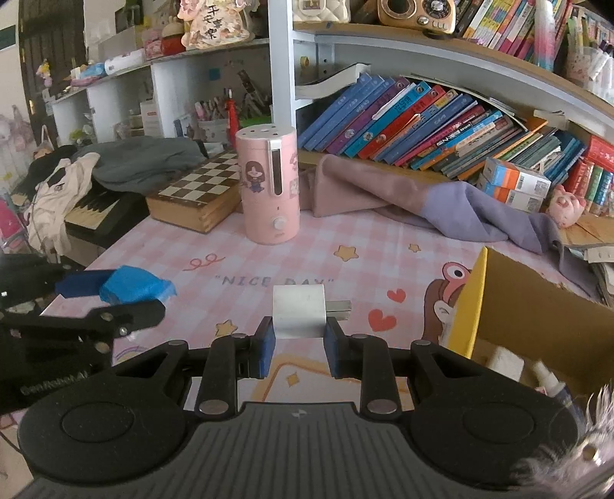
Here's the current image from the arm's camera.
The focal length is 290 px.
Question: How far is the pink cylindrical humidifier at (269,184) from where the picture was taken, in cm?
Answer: 36.9 cm

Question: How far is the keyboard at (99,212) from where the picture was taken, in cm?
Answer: 51.4 cm

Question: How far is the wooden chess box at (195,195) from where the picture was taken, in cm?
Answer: 46.3 cm

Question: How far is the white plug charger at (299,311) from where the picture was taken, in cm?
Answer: 13.8 cm

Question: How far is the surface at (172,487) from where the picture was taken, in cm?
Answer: 3.3 cm

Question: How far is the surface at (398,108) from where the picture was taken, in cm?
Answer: 49.8 cm

